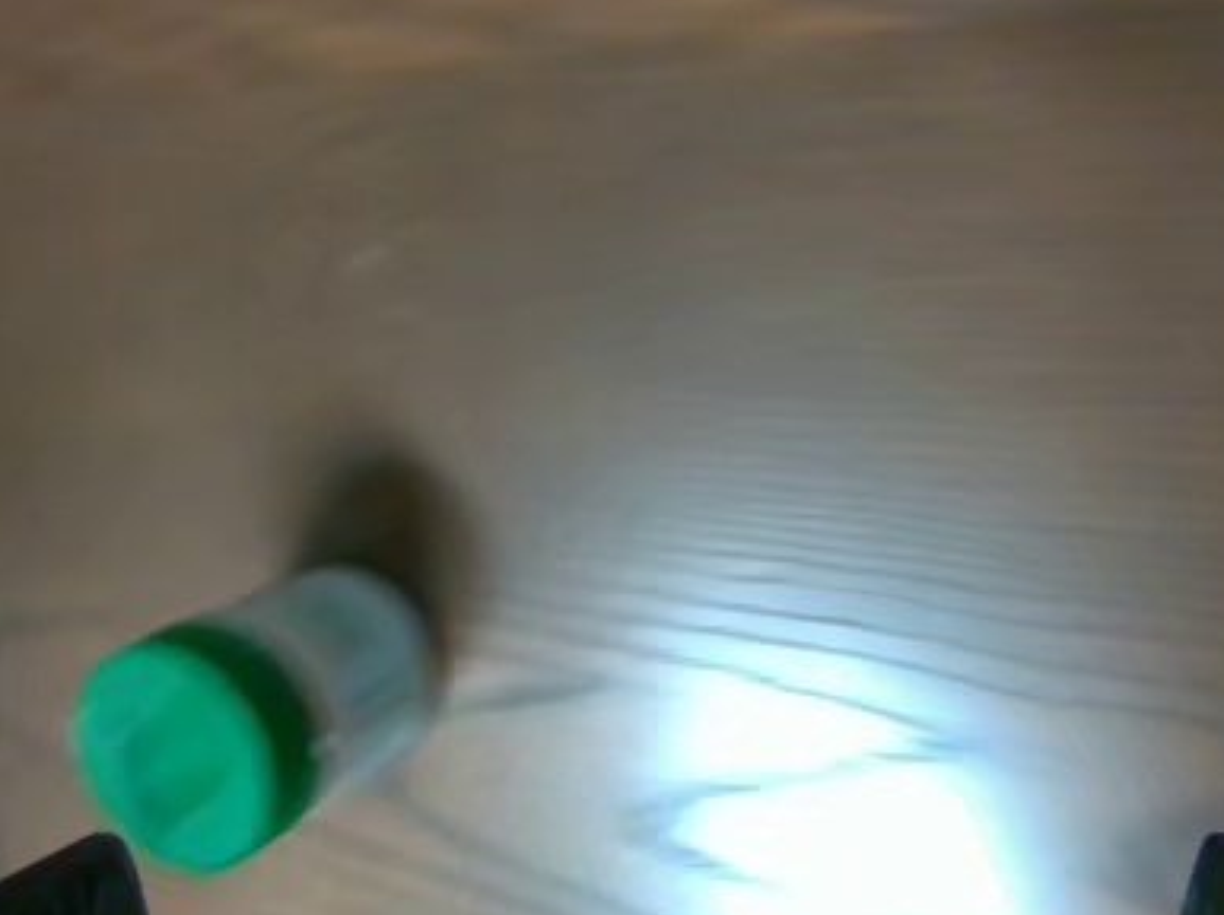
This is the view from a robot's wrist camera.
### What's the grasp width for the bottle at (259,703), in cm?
5.9

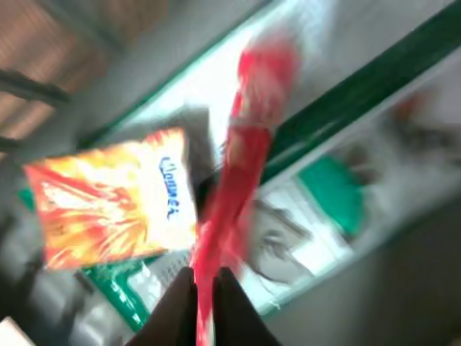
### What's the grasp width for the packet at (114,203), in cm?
6.8

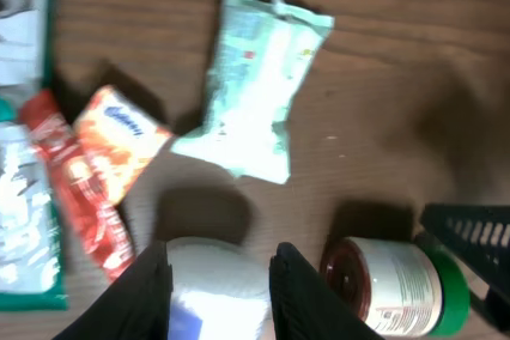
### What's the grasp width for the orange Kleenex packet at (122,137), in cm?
5.2

